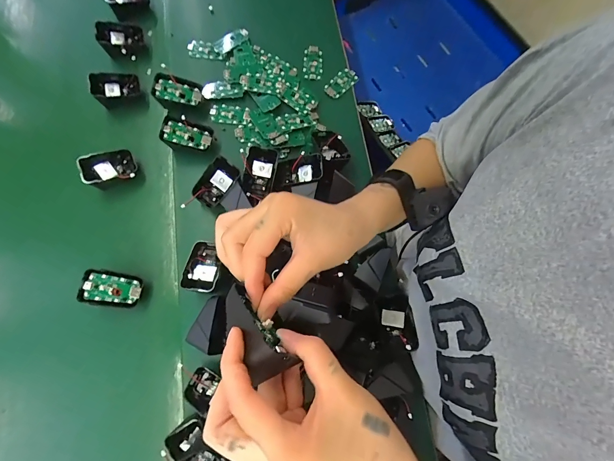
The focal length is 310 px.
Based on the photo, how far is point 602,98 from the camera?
18.7 centimetres

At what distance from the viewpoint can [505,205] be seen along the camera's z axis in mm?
224

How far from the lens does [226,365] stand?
189 mm

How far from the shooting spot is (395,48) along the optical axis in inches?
36.64

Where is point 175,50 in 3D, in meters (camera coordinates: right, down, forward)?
(-0.221, -0.303, 0.525)

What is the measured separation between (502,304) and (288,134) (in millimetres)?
373

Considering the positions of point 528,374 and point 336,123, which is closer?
point 528,374

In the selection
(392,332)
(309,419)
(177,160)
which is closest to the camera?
(309,419)

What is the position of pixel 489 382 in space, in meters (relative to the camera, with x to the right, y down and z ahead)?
(0.134, 0.112, 0.230)

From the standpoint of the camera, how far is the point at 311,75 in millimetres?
527

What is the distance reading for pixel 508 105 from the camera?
0.256 m

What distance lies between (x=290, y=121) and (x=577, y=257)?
0.407 m

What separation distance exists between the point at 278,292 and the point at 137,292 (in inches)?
10.72

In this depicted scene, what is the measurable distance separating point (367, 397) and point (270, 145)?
372 millimetres

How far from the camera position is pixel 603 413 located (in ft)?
0.534

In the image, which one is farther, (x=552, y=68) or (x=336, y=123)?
(x=336, y=123)

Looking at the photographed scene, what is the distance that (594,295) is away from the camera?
0.550 ft

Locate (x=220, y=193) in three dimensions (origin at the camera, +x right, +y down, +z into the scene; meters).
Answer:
(-0.124, -0.053, 0.446)

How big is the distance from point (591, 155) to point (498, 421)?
0.185 metres

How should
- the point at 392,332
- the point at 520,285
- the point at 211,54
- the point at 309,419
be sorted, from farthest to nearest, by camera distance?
1. the point at 211,54
2. the point at 392,332
3. the point at 520,285
4. the point at 309,419

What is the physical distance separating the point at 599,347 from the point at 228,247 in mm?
230

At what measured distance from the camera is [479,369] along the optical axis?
23.8 centimetres

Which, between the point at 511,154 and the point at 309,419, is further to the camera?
the point at 511,154
